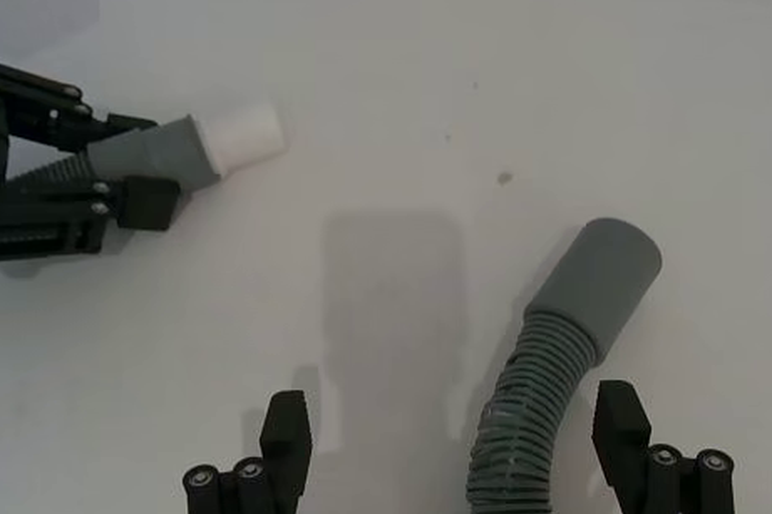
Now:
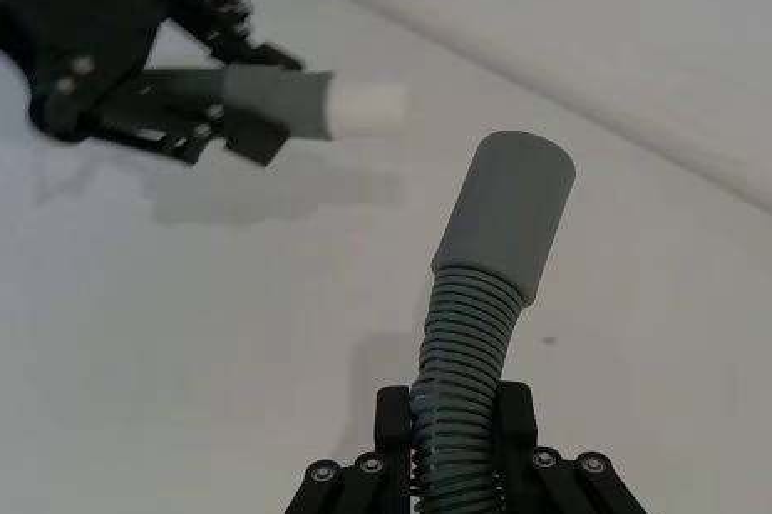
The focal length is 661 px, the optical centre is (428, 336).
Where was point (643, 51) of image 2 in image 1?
out of view
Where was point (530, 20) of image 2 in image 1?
out of view
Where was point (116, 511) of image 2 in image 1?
[42, 496]
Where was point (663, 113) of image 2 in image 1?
out of view
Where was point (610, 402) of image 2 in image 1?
hidden
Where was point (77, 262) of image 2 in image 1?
out of view
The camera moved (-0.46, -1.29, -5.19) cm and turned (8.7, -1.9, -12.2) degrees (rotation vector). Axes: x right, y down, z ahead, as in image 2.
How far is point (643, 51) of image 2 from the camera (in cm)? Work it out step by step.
In image 1: out of view, so can't triangulate
Depth by eye ≈ 33.1 cm
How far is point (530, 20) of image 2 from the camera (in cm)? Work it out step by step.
In image 1: out of view, so can't triangulate
Depth by eye ≈ 35.6 cm
